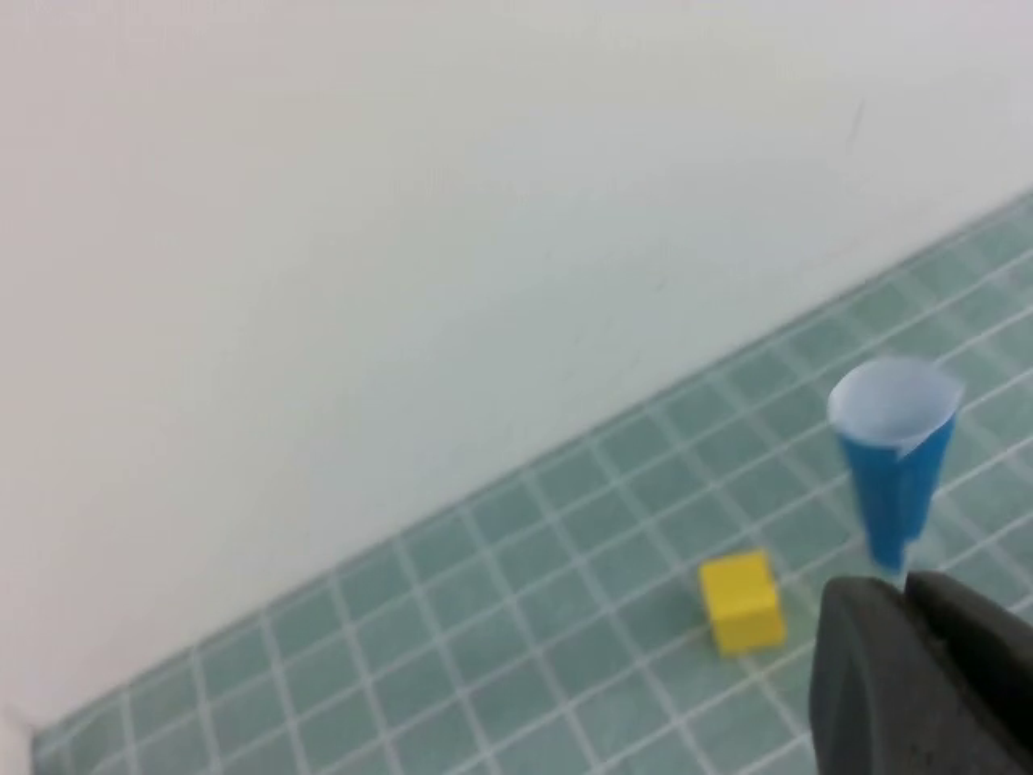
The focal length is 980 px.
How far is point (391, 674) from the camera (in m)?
0.598
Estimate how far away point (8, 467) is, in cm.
53.0
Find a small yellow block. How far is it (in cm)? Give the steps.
Pixel: (740, 593)
Edge pixels: (731, 555), (753, 649)
Apparent size = √((753 - 731)² + (649 - 555)²) = 97 px
True size ≈ 5.2 cm
Depth = focal length · true size / apparent size = 980 · 5.2 / 97 = 52.5 cm
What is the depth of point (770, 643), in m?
0.539
